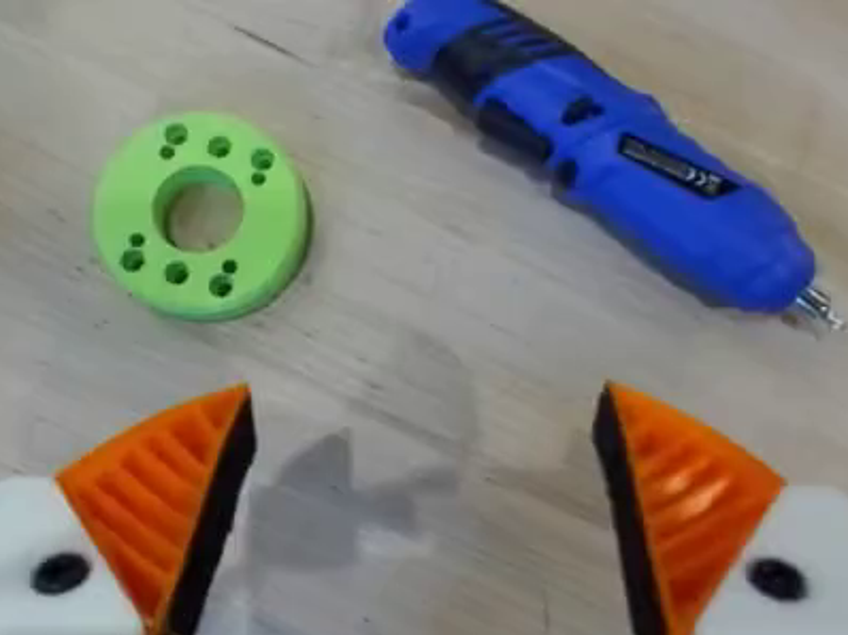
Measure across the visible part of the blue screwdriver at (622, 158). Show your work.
Real size ≈ 5.1 cm
Endpoints: (584, 212), (659, 109)
Size in pixels = sqrt((659 - 584)^2 + (212 - 109)^2) = 127 px
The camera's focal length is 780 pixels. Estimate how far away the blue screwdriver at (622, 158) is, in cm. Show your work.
Depth = focal length * real size / size in pixels = 780 * 5.1 / 127 = 31.3 cm
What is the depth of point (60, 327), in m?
0.34
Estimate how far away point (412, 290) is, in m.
0.34
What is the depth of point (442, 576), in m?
0.33
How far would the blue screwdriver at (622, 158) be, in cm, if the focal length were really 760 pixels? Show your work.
Depth = focal length * real size / size in pixels = 760 * 5.1 / 127 = 30.5 cm
